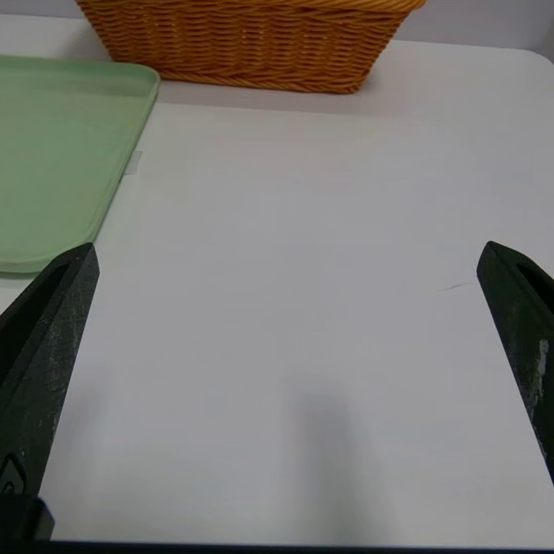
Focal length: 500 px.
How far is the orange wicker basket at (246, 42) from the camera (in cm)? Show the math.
True size: about 23.6 cm
Opposite edges: (105, 47), (385, 47)
Size in the image = 385 - 105 = 280 px
Depth = focal length * true size / size in the image = 500 * 23.6 / 280 = 42.1 cm
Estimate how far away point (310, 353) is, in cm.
22.9
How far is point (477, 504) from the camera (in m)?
0.182
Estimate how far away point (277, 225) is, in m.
0.298
